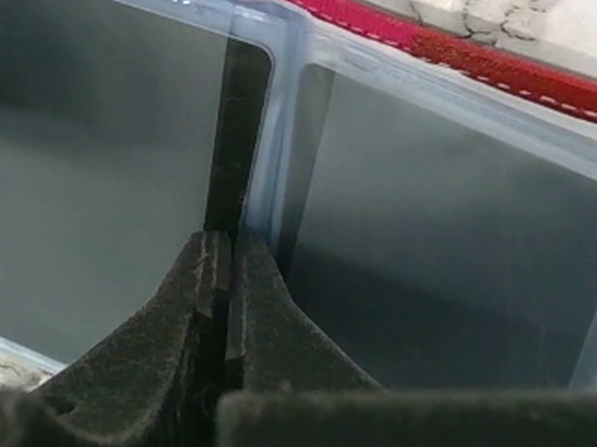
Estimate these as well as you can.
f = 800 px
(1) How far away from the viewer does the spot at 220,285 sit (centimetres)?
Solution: about 11.7 cm
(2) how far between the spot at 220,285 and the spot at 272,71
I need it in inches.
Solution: about 1.5 in
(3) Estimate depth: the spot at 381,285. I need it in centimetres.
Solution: about 13.5 cm
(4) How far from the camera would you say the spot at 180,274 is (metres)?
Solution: about 0.119 m
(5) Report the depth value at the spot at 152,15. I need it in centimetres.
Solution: about 13.5 cm
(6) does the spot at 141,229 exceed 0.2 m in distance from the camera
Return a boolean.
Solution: false
